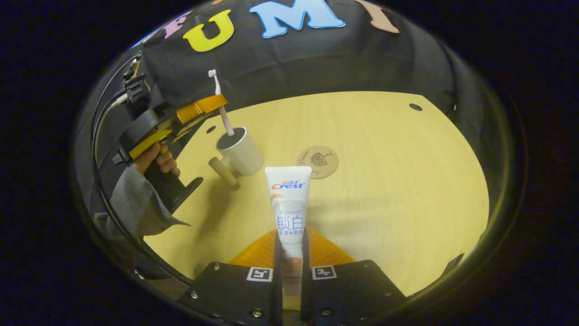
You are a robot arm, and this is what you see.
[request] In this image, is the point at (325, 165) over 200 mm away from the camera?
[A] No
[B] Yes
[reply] B
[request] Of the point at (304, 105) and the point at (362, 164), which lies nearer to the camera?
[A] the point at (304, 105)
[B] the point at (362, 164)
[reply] B
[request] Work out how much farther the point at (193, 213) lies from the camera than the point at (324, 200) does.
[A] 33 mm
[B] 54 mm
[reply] B
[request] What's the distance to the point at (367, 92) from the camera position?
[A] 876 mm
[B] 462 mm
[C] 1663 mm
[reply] B
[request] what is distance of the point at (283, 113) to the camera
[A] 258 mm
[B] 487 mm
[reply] B
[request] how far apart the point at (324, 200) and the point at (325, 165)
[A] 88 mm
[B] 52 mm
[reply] A
